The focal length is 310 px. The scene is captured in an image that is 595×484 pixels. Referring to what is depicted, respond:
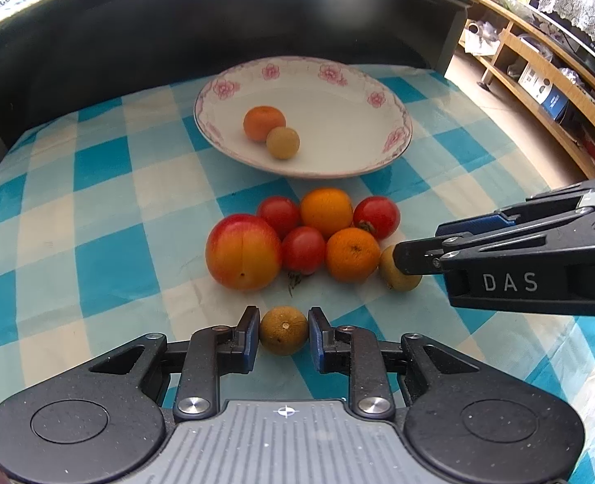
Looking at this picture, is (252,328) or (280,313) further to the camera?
(280,313)

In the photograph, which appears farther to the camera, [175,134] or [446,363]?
[175,134]

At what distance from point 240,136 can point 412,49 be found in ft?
0.946

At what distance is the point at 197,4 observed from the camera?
21.7 cm

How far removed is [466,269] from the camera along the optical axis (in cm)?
9.6

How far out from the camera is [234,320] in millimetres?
168

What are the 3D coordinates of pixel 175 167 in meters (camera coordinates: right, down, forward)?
(-0.096, -0.060, 0.225)

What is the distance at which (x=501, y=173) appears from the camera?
0.260 meters

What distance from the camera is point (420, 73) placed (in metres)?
0.355

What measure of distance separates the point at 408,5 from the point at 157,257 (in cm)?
38.6

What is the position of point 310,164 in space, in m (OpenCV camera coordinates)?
(0.010, -0.059, 0.228)

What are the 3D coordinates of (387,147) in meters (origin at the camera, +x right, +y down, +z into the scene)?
(0.072, -0.075, 0.230)

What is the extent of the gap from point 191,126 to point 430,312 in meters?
0.249

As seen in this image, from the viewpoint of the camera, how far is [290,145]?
219 mm

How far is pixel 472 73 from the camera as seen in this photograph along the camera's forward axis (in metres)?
1.082

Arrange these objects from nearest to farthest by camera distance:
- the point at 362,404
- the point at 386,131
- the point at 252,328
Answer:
the point at 362,404 < the point at 252,328 < the point at 386,131

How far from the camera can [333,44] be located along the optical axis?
0.306 meters

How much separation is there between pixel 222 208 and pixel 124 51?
0.210 m

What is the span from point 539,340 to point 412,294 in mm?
120

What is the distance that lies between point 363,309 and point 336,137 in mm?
147

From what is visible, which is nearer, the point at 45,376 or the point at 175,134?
the point at 45,376

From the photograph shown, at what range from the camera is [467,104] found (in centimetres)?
32.2

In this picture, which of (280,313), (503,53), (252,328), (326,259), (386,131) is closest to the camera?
(252,328)
